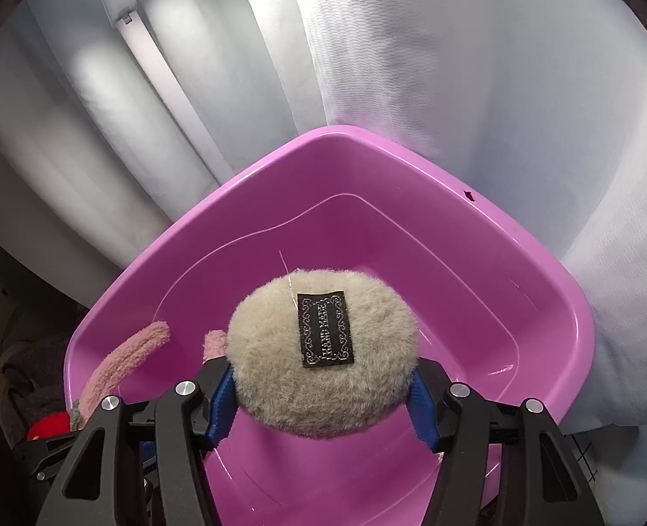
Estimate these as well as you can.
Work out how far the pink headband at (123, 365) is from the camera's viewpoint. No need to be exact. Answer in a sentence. The camera is separated from the pink headband at (123, 365) by 18 cm.
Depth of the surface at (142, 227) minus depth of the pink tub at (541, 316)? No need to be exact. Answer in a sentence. From the camera, the surface at (142, 227) is more distant than the pink tub at (541, 316) by 30 cm.
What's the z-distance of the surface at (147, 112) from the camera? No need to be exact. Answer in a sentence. The picture puts the surface at (147, 112) at a depth of 27 cm.
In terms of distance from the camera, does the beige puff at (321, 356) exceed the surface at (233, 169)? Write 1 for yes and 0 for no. 0
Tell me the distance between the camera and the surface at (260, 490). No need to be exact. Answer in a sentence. The camera depth at the surface at (260, 490) is 22 cm.
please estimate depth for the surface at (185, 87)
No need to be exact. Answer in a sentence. The estimated depth of the surface at (185, 87) from the camera is 27 cm.
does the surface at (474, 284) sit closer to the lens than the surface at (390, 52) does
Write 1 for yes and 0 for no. 0
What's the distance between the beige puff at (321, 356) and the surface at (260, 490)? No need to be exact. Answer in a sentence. The distance separating the beige puff at (321, 356) and the surface at (260, 490) is roughly 28 cm.
